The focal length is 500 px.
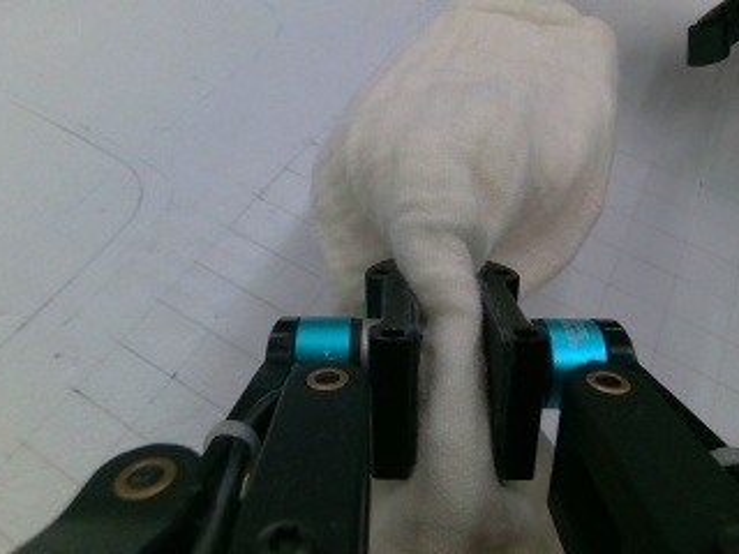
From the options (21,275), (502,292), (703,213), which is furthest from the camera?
(703,213)

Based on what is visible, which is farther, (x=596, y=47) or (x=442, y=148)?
(x=596, y=47)

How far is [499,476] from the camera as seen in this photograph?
8.4 cm

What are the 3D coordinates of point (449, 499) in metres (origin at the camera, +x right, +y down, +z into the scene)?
(0.013, 0.036, 0.081)

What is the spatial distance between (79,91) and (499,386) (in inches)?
9.75

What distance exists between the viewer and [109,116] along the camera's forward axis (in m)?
0.23

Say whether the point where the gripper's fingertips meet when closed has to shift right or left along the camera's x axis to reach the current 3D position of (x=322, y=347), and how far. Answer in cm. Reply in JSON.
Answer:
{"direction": "left", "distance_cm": 2.2}

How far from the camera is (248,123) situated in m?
0.23

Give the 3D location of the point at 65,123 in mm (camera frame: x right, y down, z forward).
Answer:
(-136, -69, 229)

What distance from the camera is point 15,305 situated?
0.593ft

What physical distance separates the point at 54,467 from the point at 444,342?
133 millimetres

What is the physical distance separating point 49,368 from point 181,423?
0.05 m

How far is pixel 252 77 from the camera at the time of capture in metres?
0.25

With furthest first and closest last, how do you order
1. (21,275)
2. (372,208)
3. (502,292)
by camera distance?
(21,275) → (372,208) → (502,292)

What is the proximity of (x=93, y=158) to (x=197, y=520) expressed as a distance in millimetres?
208

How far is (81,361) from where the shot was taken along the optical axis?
6.73 inches

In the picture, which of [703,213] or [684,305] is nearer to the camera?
[684,305]

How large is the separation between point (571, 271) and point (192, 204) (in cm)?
15.8

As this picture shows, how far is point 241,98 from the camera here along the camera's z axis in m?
0.24

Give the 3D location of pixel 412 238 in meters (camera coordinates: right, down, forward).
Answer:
(0.009, -0.008, 0.100)

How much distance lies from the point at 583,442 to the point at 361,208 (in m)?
0.08

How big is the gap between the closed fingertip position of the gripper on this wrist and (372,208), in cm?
2.8

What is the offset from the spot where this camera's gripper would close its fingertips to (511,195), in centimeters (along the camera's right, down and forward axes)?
(2.0, -2.7, 0.6)

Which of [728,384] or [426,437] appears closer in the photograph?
[426,437]

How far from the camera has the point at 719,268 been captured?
0.21 metres

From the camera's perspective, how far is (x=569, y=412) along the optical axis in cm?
6.9

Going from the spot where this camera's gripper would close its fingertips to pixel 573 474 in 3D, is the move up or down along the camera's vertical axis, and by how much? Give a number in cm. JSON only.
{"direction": "down", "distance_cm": 2.0}
